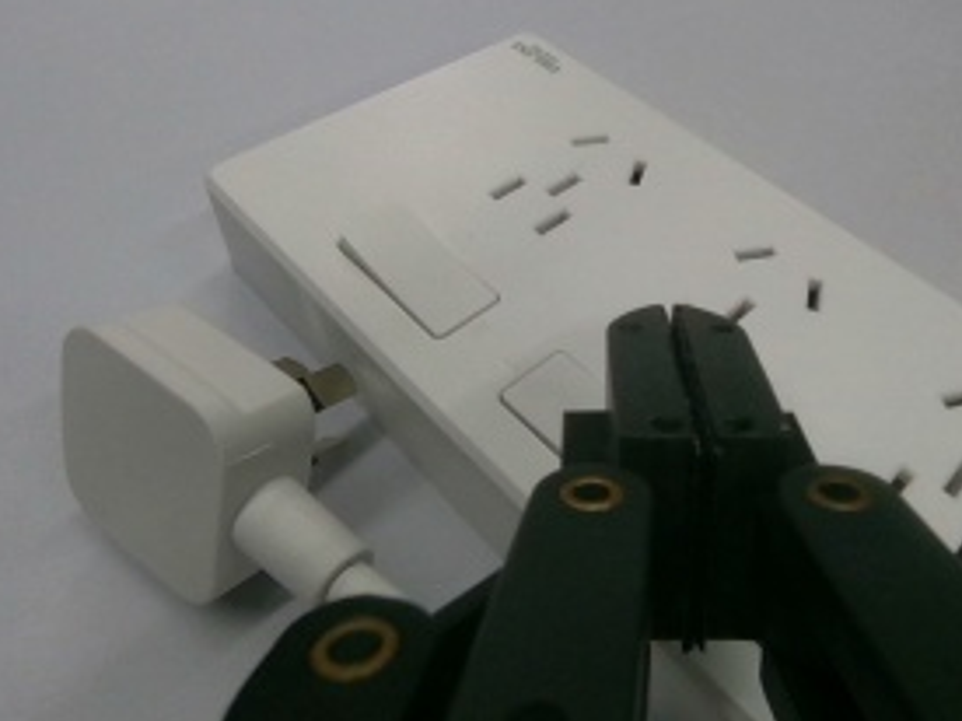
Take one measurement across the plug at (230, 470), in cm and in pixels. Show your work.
Physical size ≈ 3.6 cm
Edges: (230, 337), (230, 589)
Size in pixels = 589 − 337 = 252 px
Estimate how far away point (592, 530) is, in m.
0.066
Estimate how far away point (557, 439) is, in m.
0.111
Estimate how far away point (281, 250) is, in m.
0.132
